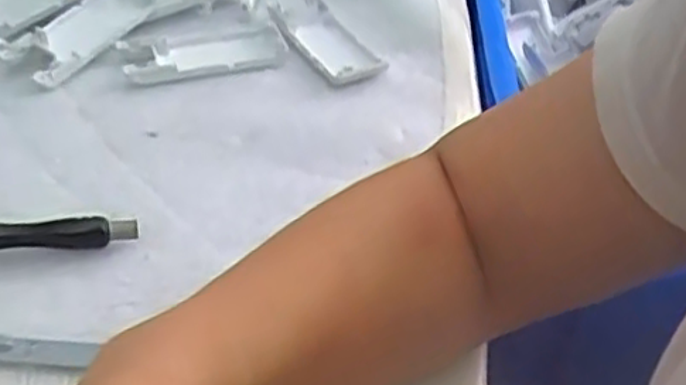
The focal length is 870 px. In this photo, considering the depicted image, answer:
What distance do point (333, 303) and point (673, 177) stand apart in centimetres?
12.6

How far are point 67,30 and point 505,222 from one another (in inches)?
13.02

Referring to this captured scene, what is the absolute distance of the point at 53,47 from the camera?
1.763 ft

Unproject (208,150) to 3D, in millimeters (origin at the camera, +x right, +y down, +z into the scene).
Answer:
(-78, -24, 502)

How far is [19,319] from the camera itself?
1.293 ft

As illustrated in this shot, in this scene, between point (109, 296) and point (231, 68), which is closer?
point (109, 296)

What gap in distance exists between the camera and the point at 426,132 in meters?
0.52

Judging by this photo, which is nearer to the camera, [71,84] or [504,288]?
[504,288]

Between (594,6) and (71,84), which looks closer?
(71,84)

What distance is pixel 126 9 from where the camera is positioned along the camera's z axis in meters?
0.58

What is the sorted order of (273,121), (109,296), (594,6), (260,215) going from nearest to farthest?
(109,296) < (260,215) < (273,121) < (594,6)

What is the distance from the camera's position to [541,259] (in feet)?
1.19

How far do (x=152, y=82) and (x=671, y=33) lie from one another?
33.9cm

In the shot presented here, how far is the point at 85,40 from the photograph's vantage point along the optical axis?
1.802 feet

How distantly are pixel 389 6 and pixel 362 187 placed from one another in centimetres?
27.7

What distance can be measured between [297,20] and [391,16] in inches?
2.62

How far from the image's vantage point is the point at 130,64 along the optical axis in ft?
1.79

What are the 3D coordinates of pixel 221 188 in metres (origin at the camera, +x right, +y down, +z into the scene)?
(-0.067, -0.002, 0.478)

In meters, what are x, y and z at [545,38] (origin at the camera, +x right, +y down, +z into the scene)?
(0.157, -0.119, 0.673)

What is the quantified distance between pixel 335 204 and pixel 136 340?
0.12 m

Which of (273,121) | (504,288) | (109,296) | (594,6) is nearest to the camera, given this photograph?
(504,288)

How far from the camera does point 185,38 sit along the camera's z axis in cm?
57.2

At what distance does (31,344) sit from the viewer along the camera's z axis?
384 mm
